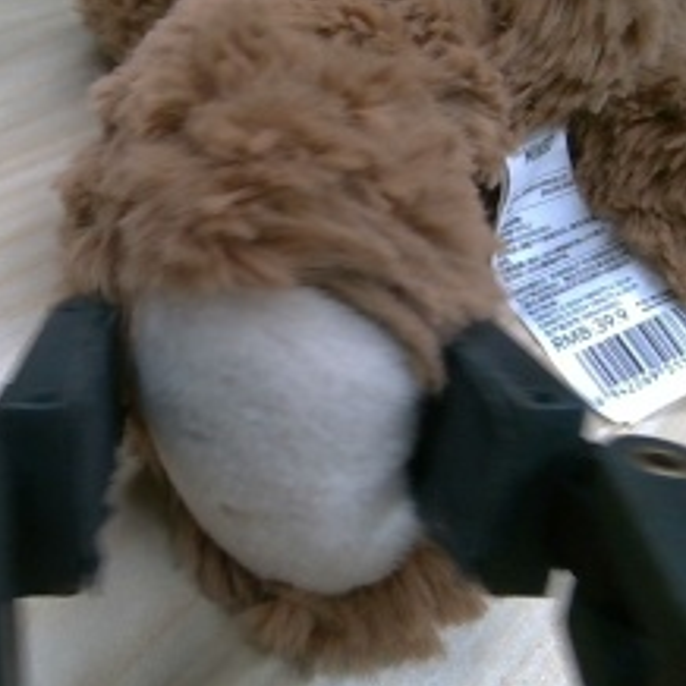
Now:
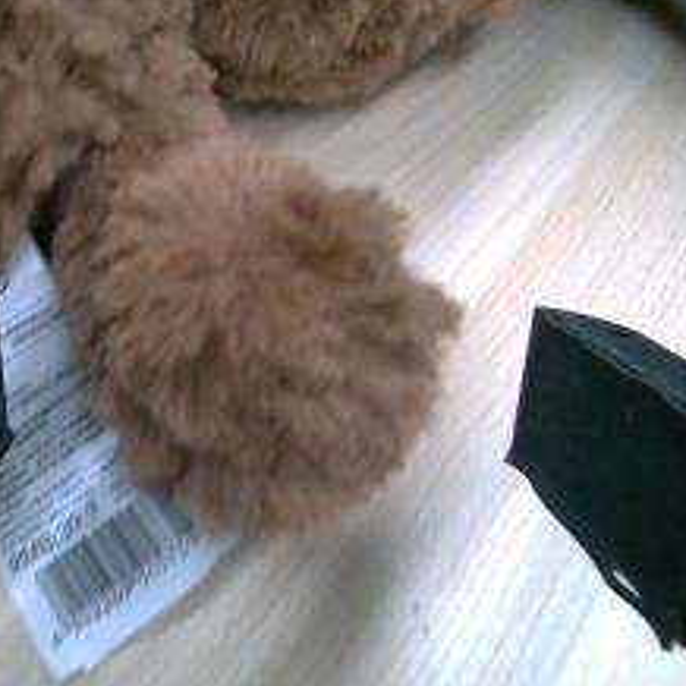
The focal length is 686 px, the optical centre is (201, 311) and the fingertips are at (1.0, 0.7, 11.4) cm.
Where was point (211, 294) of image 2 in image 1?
out of view
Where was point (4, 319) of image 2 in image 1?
[539, 173]
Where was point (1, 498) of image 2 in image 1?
[536, 299]
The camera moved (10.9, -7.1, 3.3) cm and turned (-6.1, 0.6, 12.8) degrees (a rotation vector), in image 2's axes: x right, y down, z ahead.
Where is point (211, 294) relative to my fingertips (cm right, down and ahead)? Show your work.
In image 1: out of view, so can't triangulate
Depth ≈ 10.1 cm
Right of the camera = (x − centre x) × depth / focal length = (211 − 201) × 10.1 / 686 = 0.1 cm
Down from the camera = (y − centre y) × depth / focal length = (294 − 311) × 10.1 / 686 = -0.3 cm
Offset = (right, down, depth) − fingertips = (0.1, -0.3, 10.1) − (1.0, 0.7, 11.4) = (-0.9, -1.0, -1.3) cm
Between the fingers? maybe
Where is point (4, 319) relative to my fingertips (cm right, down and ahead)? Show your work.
In image 1: (539, 173)
Lens distortion: small
Corrected for the turn = (539, 173) rotated by (6.1, -0.6, -12.8) degrees = (493, 23)
Parallax in x = 493 − 4 = 489 px
Pixels from centre = 493 − 201 = 292 px
Depth = (focal length × move right − pixels from centre × move ahead) / parallax = (686 × 10.9 − 292 × 3.3) / 489 = (7477.4 − 963.6) / 489 = 6513.8 / 489 = 13.3 cm
Right of the camera = (x − centre x) × depth / focal length = (4 − 201) × 13.3 / 686 = -3.8 cm
Down from the camera = (y − centre y) × depth / focal length = (319 − 311) × 13.3 / 686 = 0.2 cm
Offset = (right, down, depth) − fingertips = (-3.8, 0.2, 13.3) − (1.0, 0.7, 11.4) = (-4.8, -0.5, 1.9) cm
Between the fingers? no
